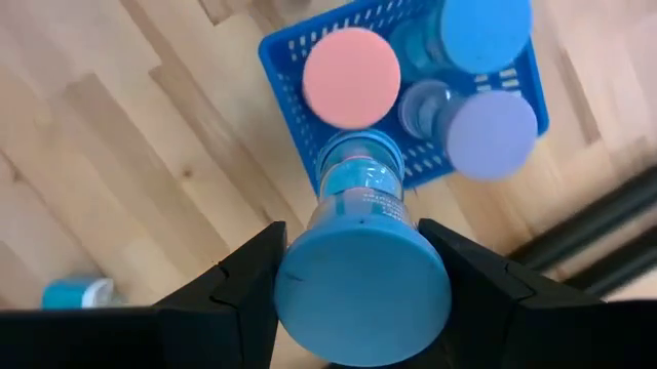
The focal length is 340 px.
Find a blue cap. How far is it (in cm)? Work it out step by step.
Pixel: (363, 292)
Edge pixels: (275, 291), (450, 291)
Apparent size = 450 - 275 = 175 px
True size: about 4.2 cm
Depth = focal length * true size / apparent size = 340 * 4.2 / 175 = 8.2 cm
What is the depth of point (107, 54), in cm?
22.9
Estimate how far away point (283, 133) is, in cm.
25.1
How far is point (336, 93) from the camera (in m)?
0.15
